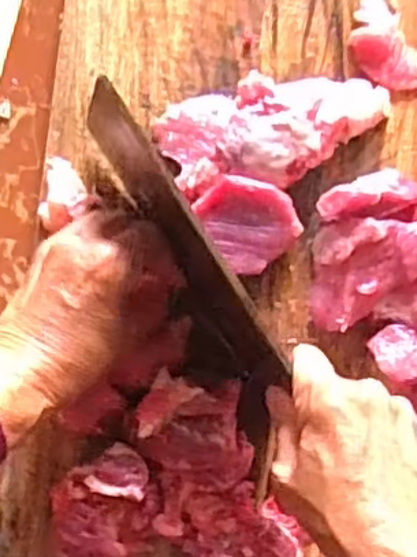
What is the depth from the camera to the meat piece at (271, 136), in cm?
44.8
